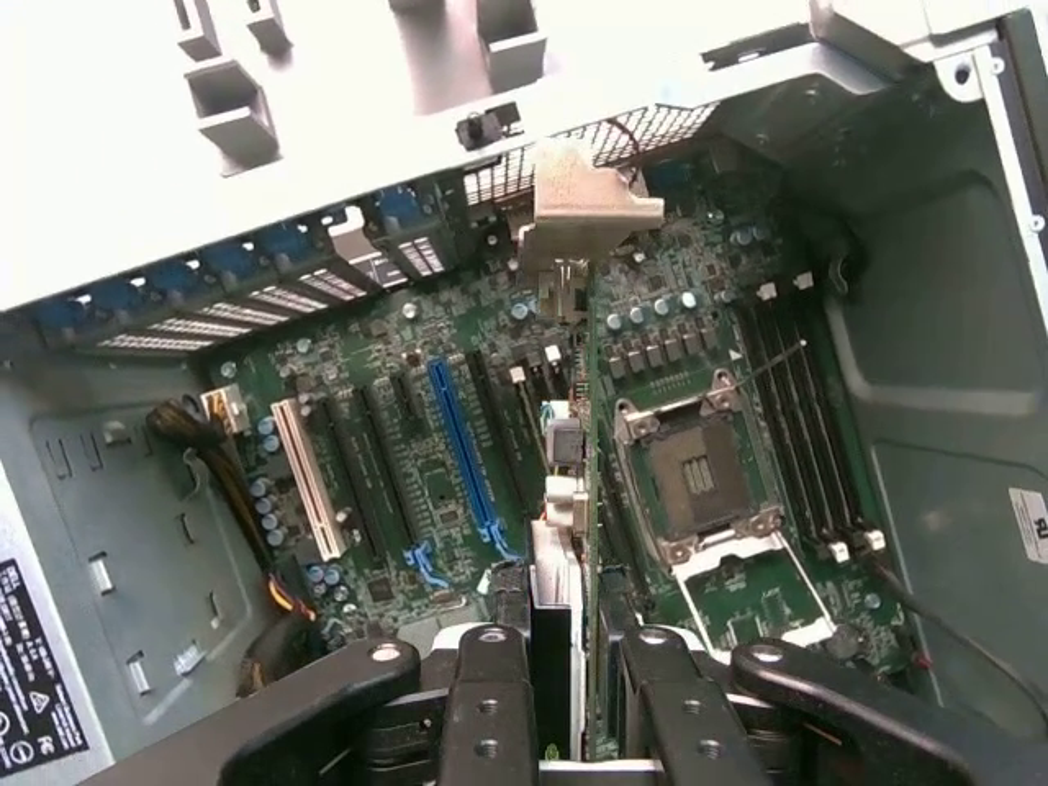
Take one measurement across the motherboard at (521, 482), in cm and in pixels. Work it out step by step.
Real span ≈ 31.7 cm
Edges: (270, 545), (845, 401)
Span in the image = √((845 − 270)² + (545 − 401)²) = 593 px
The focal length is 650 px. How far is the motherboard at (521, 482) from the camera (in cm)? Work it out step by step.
Distance = focal length × real span / span in the image = 650 × 31.7 / 593 = 34.7 cm
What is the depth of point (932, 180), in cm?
24.6
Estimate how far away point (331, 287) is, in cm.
28.0
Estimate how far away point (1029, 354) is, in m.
0.225
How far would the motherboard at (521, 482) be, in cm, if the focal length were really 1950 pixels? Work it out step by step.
Distance = focal length × real span / span in the image = 1950 × 31.7 / 593 = 104.2 cm
